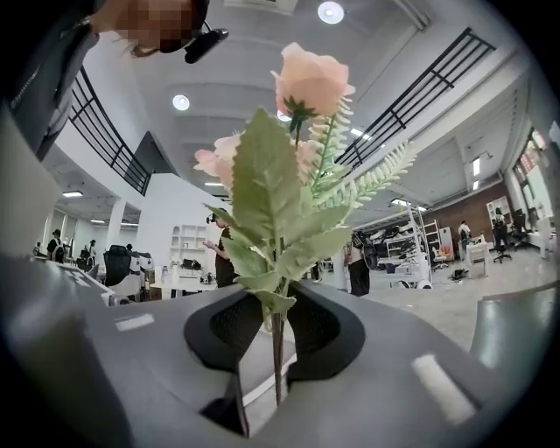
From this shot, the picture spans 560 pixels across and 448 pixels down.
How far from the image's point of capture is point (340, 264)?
3129mm

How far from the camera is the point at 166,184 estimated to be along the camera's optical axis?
3308 millimetres

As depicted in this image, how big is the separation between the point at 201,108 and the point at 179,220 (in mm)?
4295

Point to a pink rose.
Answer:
(312, 80)

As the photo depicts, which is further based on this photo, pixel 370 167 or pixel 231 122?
pixel 231 122

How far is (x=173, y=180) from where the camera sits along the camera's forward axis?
3.42 meters

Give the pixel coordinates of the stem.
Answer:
[277,359]

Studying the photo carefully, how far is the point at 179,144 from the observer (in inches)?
183.95

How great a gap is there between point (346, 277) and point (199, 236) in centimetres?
402.6

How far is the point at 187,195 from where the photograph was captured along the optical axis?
3.43m

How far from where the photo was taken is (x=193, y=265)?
9.004 ft

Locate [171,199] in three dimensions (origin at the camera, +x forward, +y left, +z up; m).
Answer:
(3.211, 3.136, 0.575)

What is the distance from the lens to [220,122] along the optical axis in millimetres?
4513

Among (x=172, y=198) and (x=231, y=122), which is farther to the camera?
(x=231, y=122)

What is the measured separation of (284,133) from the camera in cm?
7.3

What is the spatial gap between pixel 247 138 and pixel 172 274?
5.849ft

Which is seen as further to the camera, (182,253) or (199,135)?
(199,135)

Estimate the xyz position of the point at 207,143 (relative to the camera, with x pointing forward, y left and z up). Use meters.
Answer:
(5.406, 3.405, 3.646)

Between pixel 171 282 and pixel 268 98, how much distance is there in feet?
18.98
